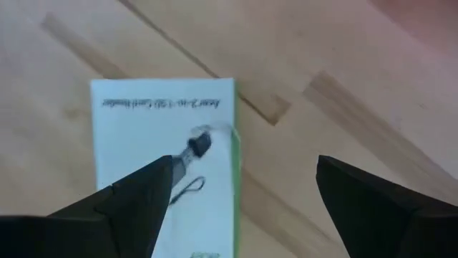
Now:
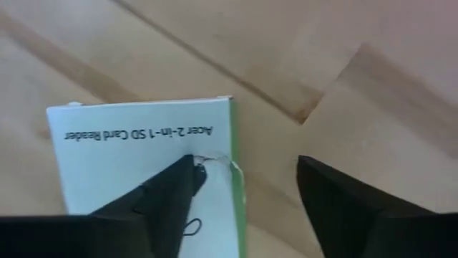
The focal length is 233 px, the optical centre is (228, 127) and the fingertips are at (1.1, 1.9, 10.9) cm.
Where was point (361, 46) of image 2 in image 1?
[320, 71]
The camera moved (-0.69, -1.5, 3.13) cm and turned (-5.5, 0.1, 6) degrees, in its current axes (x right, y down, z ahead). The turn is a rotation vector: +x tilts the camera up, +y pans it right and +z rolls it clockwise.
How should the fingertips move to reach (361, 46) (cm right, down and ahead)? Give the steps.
Same point in image 1: (320, 71)
Lens distortion: small
Without the rotation = (320, 71) rotated by (5.5, -0.1, -6) degrees = (315, 37)
Parallax in x = 315 − 361 = -46 px
Pixels from centre = 315 − 228 = 87 px
Depth = (focal length × move right − pixels from centre × move ahead) / parallax = (233 × (-0.69) − 87 × 3.13) / (-46) = (-160.77 − 272.31) / (-46) = -433.08 / (-46) = 9.4 cm
Right of the camera = (x − centre x) × depth / focal length = (361 − 228) × 9.4 / 233 = 5.4 cm
Down from the camera = (y − centre y) × depth / focal length = (46 − 127) × 9.4 / 233 = -3.3 cm
Offset = (right, down, depth) − fingertips = (5.4, -3.3, 9.4) − (1.1, 1.9, 10.9) = (4.3, -5.2, -1.5) cm
If I closed now, would that point be between the fingertips? no
